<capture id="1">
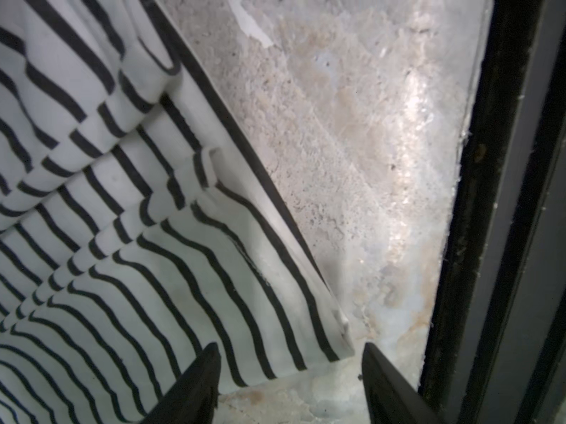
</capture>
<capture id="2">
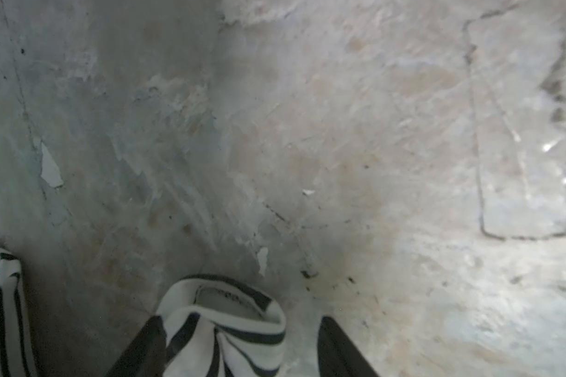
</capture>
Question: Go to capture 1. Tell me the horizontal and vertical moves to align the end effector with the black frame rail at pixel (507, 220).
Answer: 3.6 in to the right, 1.6 in up

